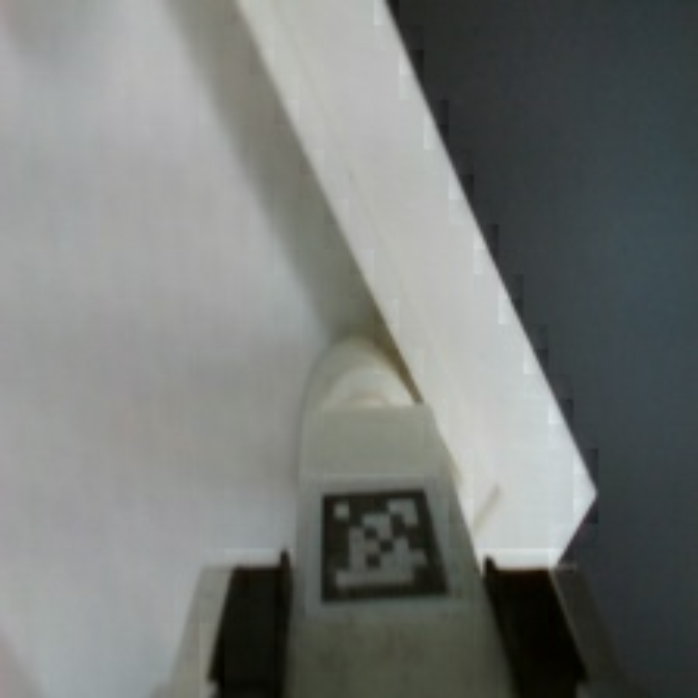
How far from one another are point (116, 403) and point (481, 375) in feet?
0.34

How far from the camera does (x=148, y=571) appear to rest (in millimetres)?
151

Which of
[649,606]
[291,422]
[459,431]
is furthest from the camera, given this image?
[649,606]

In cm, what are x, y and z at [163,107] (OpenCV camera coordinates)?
(-5.3, -3.7, 13.8)

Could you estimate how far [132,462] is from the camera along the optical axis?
0.15m

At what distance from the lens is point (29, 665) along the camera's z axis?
150 millimetres

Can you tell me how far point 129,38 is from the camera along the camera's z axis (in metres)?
0.14

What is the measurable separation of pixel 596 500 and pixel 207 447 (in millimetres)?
129

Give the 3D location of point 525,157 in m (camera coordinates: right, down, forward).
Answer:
(0.053, -0.033, 0.155)

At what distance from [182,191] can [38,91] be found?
40 millimetres

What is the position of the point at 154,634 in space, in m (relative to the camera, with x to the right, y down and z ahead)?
(-0.062, 0.051, 0.153)

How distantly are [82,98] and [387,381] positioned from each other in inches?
3.70

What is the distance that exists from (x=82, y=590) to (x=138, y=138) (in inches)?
3.07

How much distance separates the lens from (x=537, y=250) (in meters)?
0.16

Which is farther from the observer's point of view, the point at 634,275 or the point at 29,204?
the point at 634,275

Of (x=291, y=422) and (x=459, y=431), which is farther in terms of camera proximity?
(x=291, y=422)

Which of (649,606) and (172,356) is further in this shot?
(649,606)

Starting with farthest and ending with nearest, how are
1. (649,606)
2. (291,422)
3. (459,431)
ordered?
1. (649,606)
2. (291,422)
3. (459,431)

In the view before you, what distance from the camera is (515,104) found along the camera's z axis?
15.3 cm

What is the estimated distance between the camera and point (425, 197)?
0.12m

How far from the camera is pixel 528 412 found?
133 millimetres

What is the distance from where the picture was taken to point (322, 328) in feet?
0.49

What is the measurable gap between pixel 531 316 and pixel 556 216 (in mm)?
19
